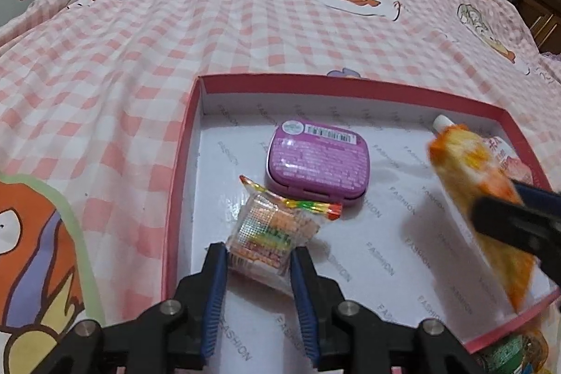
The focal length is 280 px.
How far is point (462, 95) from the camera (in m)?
0.27
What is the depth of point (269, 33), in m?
0.28
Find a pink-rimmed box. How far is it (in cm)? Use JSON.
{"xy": [182, 161], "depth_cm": 13.5}
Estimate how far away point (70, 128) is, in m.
0.17
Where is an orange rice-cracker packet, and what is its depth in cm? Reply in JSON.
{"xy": [480, 189], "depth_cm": 10.1}
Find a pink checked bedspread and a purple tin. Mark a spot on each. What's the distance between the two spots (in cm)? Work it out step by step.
Pink checked bedspread: at (221, 18), depth ≈ 30.2 cm
Purple tin: at (316, 159), depth ≈ 15.0 cm
Difference in the image plane ≈ 20.1 cm
Depth difference = 30.2 - 15.0 = 15.2 cm
Straight-line distance = √(difference in the image plane² + depth difference²) = √(20.1² + 15.2²) = 25.2 cm
